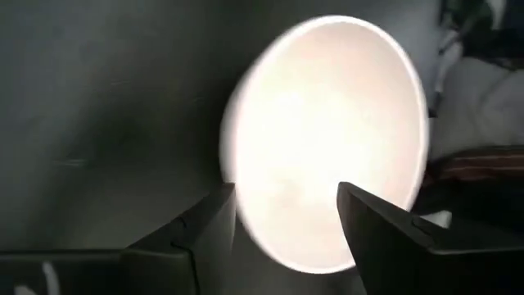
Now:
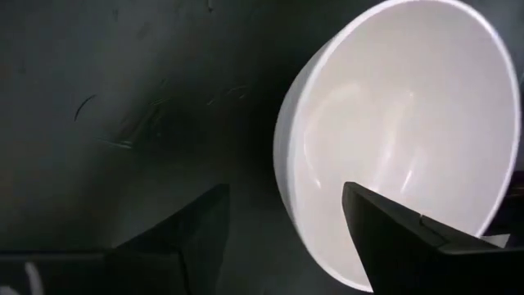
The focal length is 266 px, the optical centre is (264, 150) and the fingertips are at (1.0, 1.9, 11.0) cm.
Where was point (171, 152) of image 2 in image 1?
[123, 164]
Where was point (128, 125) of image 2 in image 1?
[77, 143]
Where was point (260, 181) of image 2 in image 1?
[208, 185]
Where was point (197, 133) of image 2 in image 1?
[148, 144]
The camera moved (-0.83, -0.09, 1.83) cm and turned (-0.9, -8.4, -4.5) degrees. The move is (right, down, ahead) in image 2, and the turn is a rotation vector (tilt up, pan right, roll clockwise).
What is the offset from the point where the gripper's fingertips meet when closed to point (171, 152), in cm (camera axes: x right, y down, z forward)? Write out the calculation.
Same point in image 1: (123, 164)
Lens distortion: small
Without the rotation = (123, 164) rotated by (0.9, 8.4, 4.5) degrees = (169, 150)
Parallax in x = 169 - 171 = -2 px, too small to triangulate
Estimated depth ~ 17.1 cm
Right of the camera = (x - centre x) * depth / focal length = (171 - 264) * 17.1 / 266 = -6.0 cm
Down from the camera = (y - centre y) * depth / focal length = (152 - 150) * 17.1 / 266 = 0.1 cm
Offset = (right, down, depth) - fingertips = (-6.0, 0.1, 17.1) - (1.0, 1.9, 11.0) = (-7.0, -1.8, 6.1) cm
Would closing now pinch that exact spot? no
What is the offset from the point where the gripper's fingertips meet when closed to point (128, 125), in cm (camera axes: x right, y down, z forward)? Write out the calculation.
Same point in image 1: (77, 143)
Lens distortion: small
Without the rotation = (77, 143) rotated by (0.9, 8.4, 4.5) degrees = (131, 128)
Parallax in x = 131 - 128 = 3 px, too small to triangulate
Estimated depth ~ 16.0 cm
Right of the camera = (x - centre x) * depth / focal length = (128 - 264) * 16.0 / 266 = -8.2 cm
Down from the camera = (y - centre y) * depth / focal length = (125 - 150) * 16.0 / 266 = -1.5 cm
Offset = (right, down, depth) - fingertips = (-8.2, -1.5, 16.0) - (1.0, 1.9, 11.0) = (-9.2, -3.4, 5.0) cm
Would closing now pinch that exact spot? no
